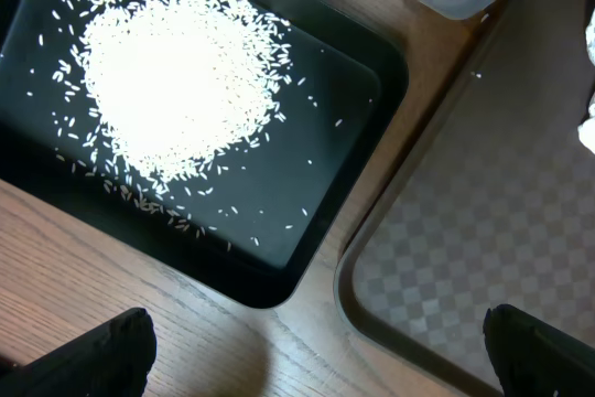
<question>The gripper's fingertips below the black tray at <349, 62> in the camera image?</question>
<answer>Yes.</answer>
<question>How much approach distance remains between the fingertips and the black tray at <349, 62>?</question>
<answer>Estimated 7.6 inches.</answer>
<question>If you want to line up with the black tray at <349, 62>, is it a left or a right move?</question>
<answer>The answer is right.</answer>
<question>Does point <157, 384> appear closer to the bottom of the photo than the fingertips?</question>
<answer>Yes.</answer>
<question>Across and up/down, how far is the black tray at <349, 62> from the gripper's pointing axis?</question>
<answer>Move the gripper 0.9 inches right and 1.9 inches up.</answer>
